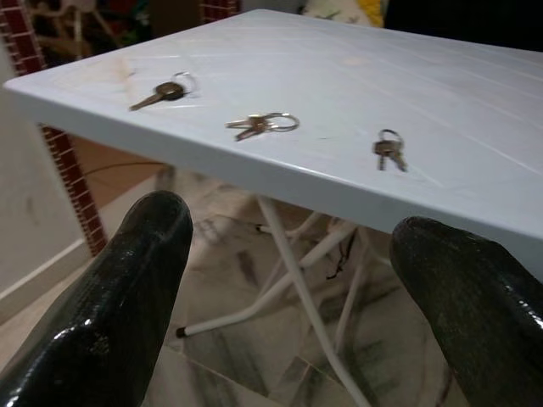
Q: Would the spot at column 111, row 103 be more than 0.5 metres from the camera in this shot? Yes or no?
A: no
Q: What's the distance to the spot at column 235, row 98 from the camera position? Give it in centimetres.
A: Approximately 43.4 centimetres.
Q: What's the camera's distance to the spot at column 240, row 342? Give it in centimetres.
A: About 92.2 centimetres.
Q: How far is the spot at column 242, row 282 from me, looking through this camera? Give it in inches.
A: 42.1 inches or so.
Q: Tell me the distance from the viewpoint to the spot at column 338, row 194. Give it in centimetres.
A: The spot at column 338, row 194 sits about 30.6 centimetres away.
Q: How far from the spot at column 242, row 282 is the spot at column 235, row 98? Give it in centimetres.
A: Around 74.0 centimetres, point to point.
